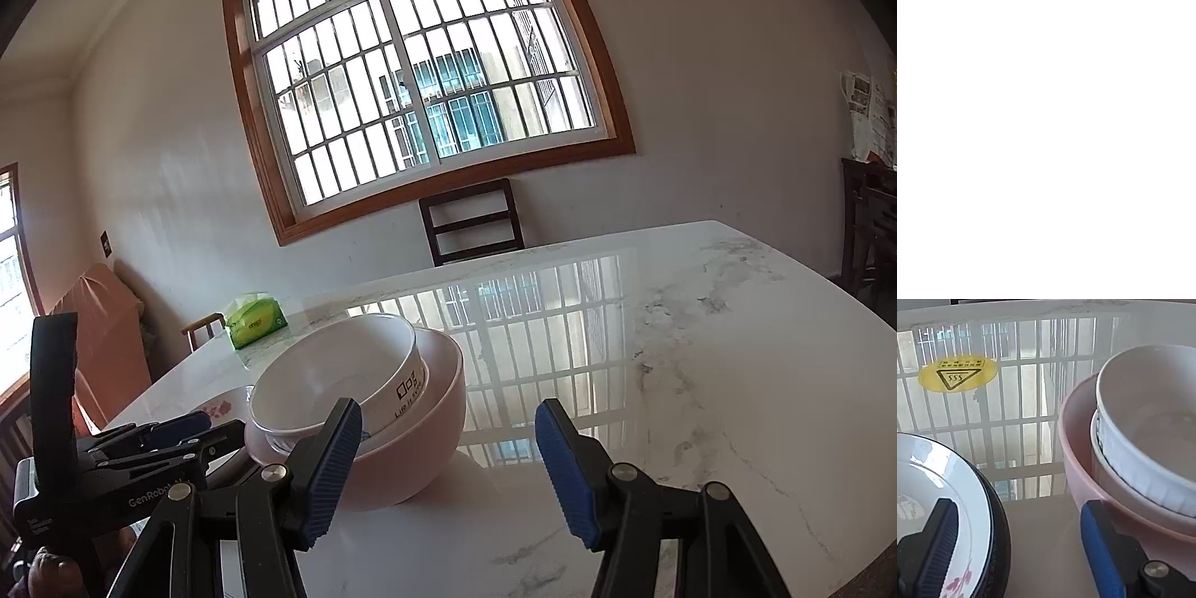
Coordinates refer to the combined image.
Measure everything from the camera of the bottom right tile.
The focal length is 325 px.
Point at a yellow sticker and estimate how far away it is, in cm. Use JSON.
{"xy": [957, 372], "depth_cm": 38.5}
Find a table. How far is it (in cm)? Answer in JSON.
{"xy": [1050, 582], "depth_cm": 16.8}
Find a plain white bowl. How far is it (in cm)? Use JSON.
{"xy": [1130, 482], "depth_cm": 11.9}
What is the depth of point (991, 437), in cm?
28.1
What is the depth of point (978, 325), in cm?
52.6
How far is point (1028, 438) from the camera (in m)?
0.278
